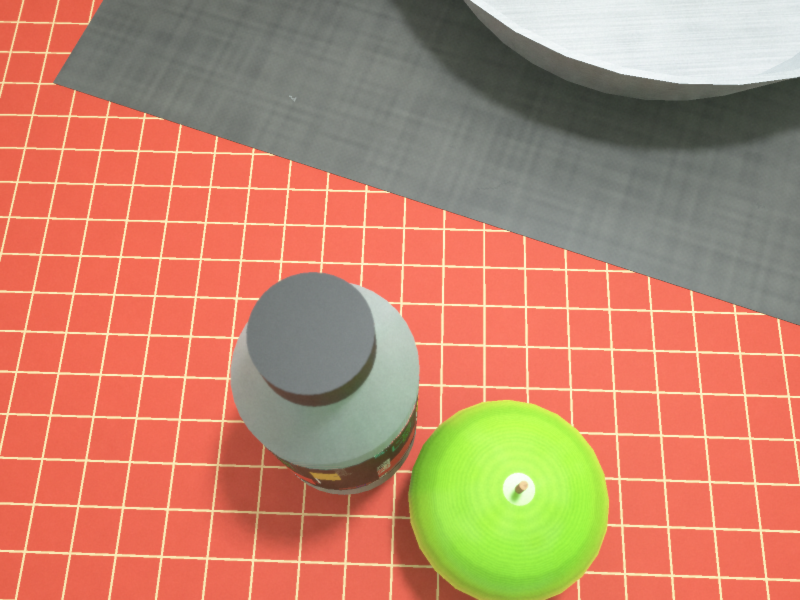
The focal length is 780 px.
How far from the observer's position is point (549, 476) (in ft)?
0.728

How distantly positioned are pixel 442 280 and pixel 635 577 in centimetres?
12.6

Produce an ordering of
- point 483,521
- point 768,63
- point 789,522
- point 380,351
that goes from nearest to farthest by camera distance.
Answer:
1. point 380,351
2. point 483,521
3. point 789,522
4. point 768,63

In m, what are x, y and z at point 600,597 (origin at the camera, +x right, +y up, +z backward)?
(0.068, -0.100, -0.263)

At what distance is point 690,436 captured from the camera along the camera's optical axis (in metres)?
0.281

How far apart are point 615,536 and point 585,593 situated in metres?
0.022

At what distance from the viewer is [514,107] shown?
32.9 centimetres

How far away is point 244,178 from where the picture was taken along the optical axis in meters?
0.319

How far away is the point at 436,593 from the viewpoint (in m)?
0.264

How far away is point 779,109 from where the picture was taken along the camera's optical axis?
32.7cm

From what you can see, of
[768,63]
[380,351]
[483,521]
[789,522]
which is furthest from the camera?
[768,63]

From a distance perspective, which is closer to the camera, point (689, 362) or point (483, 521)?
point (483, 521)

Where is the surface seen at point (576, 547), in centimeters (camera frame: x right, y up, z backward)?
(5.0, -7.0, -22.2)

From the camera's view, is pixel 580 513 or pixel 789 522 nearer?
pixel 580 513

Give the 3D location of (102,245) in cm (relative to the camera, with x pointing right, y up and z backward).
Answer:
(-11.8, 2.2, -31.0)

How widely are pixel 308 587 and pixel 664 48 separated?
0.259 m

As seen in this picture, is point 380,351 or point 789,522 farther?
point 789,522

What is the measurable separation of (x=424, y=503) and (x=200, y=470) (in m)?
0.092

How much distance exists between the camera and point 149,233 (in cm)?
31.1

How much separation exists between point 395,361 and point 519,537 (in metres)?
0.062

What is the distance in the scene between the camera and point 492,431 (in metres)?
0.230

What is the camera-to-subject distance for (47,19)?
0.347 metres

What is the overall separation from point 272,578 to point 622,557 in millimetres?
120
